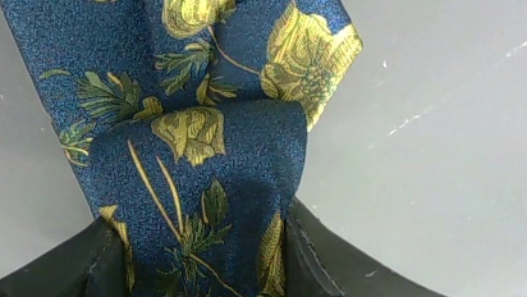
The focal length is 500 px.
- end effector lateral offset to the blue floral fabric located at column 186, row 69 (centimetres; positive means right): -0.6
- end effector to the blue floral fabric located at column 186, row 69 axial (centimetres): 1.0
